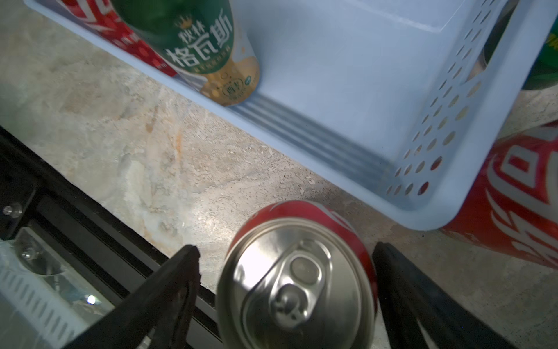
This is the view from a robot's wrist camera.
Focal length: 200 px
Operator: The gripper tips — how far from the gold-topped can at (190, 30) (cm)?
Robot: 13.9 cm
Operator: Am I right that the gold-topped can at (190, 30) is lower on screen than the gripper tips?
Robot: No
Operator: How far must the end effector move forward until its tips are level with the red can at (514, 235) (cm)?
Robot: 0.7 cm
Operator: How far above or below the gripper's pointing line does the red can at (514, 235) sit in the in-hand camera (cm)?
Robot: Up by 2.3 cm
